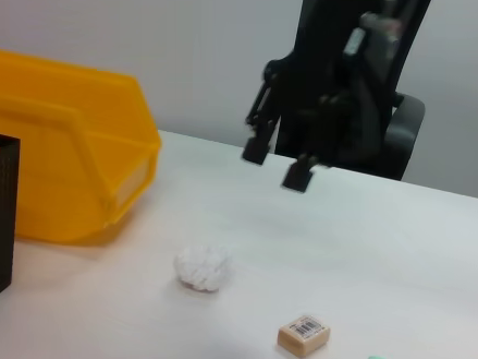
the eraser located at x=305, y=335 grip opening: 0.032 m
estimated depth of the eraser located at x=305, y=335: 0.446 m
